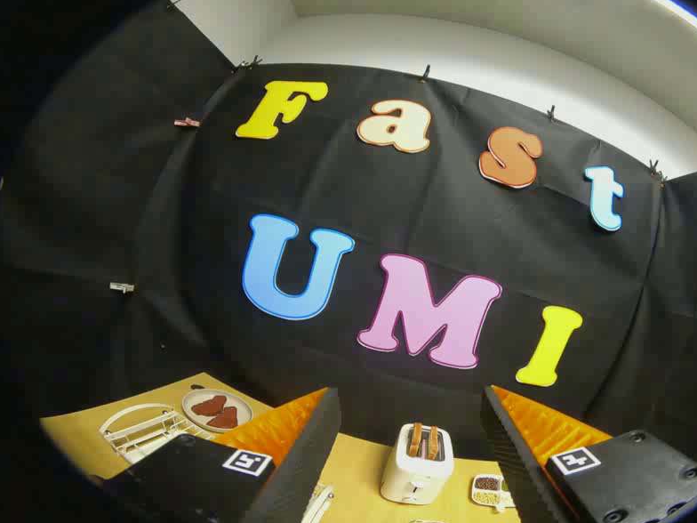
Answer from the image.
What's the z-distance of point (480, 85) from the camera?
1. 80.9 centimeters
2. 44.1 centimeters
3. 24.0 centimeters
1. 80.9 centimeters
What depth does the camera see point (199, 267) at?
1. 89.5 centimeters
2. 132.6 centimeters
1. 89.5 centimeters
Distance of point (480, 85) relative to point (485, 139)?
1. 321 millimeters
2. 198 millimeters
1. 321 millimeters
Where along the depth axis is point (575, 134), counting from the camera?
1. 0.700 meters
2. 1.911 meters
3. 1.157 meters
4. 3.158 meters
1. 0.700 meters
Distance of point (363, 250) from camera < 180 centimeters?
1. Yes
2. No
1. Yes
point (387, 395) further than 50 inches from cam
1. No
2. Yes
1. No
